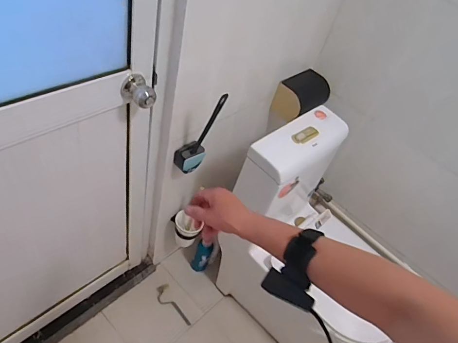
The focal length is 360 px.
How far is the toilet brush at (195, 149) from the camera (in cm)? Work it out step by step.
Opposite edges: (228, 94), (173, 161)
True size parallel to the image plane ≈ 24.2 cm
Apparent size = sqrt((228 - 173)^2 + (161 - 94)^2) = 87 px
Depth = focal length * true size / apparent size = 360 * 24.2 / 87 = 100.1 cm
